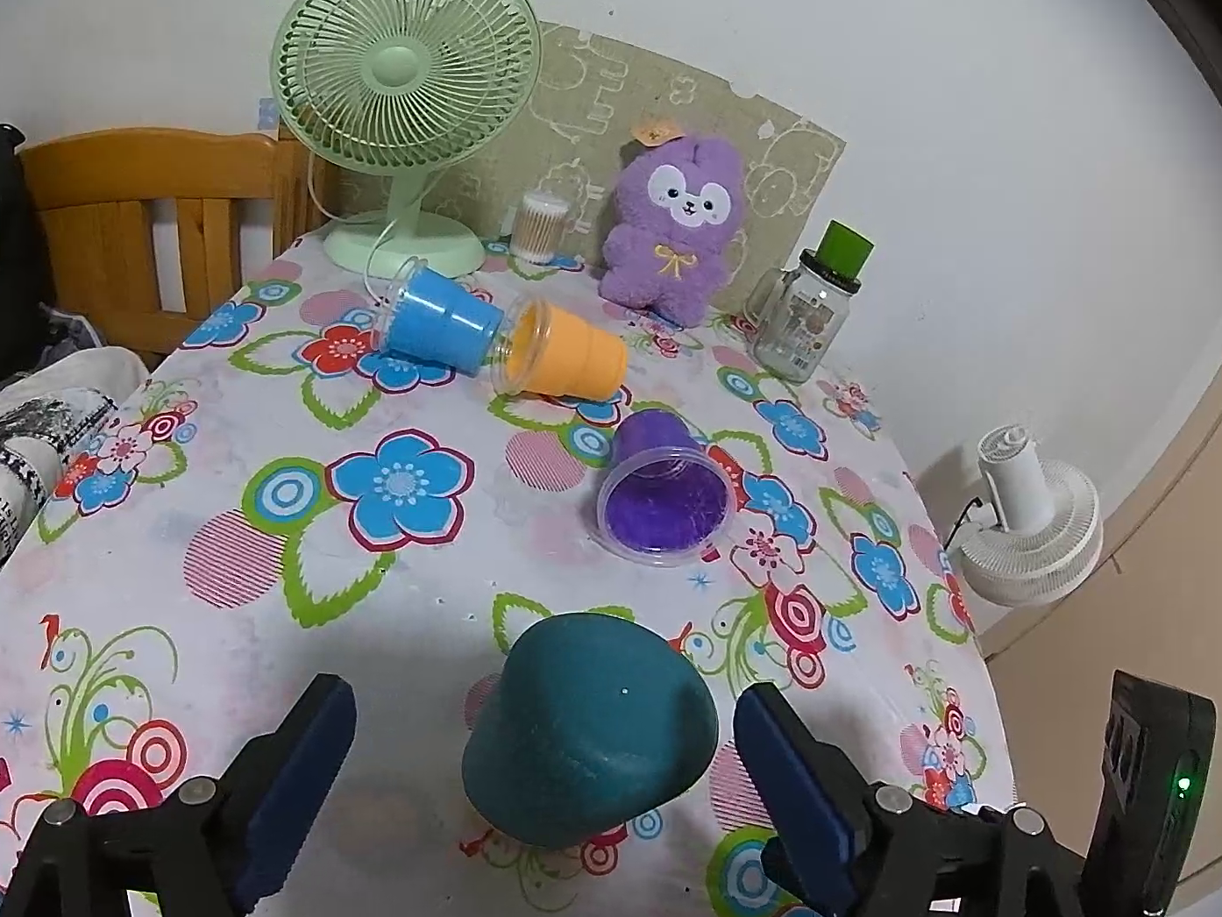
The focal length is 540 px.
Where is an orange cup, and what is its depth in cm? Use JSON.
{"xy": [561, 353], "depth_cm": 34.7}
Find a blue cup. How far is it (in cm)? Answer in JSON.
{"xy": [440, 317], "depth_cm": 34.7}
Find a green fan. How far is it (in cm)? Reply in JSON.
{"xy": [405, 99], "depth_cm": 30.2}
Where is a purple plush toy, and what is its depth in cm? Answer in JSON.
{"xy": [671, 220], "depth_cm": 47.1}
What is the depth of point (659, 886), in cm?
19.8
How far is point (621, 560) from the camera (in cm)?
31.2
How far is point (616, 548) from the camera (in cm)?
31.6
